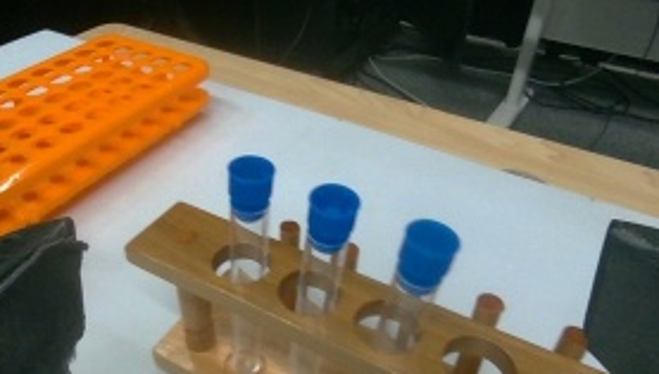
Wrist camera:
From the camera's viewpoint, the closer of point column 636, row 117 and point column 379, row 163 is point column 379, row 163.
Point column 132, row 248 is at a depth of 20 cm.
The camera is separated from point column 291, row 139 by 42 cm.
